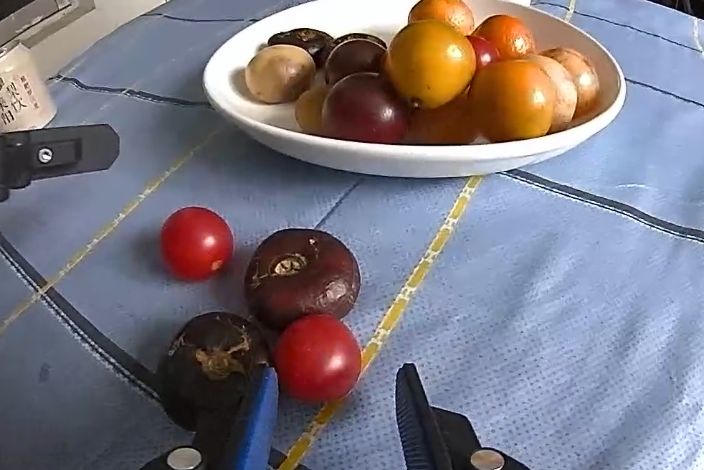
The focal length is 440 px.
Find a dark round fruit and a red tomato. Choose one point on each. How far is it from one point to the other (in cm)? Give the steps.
Dark round fruit: at (300, 273), depth: about 15.3 cm
Red tomato: at (197, 244), depth: about 16.7 cm
Offset in the image plane: about 4.3 cm
Depth offset = 16.7 - 15.3 = 1.4 cm
Total distance = sqrt(offset in the image plane^2 + depth offset^2) = sqrt(4.3^2 + 1.4^2) = 4.5 cm
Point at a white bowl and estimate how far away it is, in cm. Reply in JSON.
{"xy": [368, 11], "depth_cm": 32.5}
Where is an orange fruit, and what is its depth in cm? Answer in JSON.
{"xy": [428, 62], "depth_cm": 15.9}
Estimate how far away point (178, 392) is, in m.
0.13
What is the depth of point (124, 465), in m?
0.13
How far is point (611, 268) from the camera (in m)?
0.16
